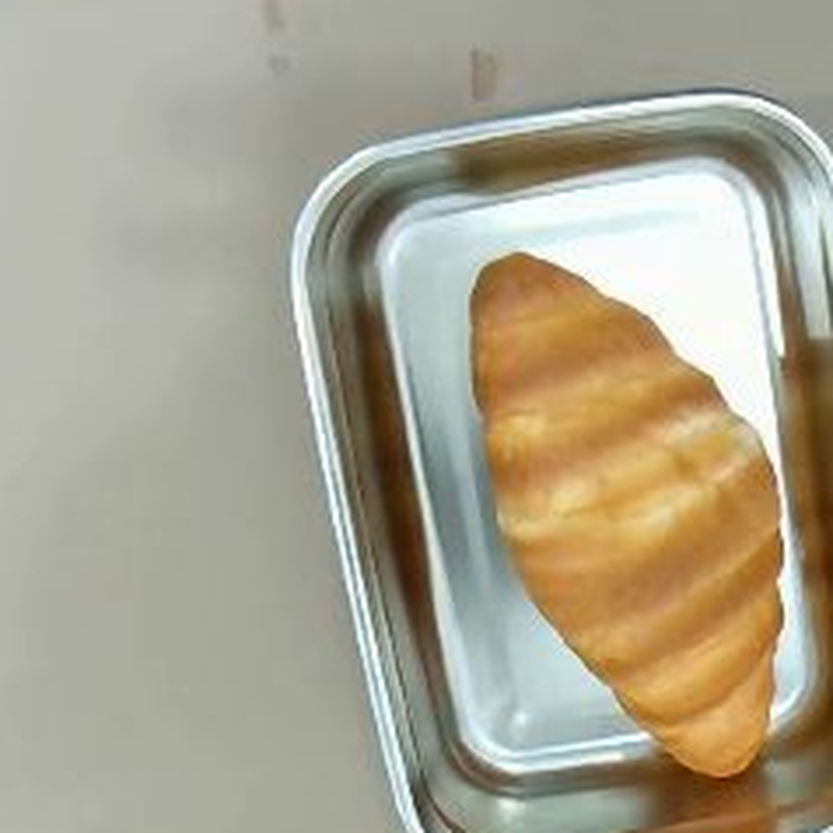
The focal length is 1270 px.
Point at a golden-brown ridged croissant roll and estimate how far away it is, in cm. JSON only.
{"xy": [638, 509], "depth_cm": 29.7}
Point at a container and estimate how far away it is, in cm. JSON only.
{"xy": [701, 211], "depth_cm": 32.0}
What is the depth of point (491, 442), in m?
0.309
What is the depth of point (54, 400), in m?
0.333
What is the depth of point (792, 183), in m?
0.310
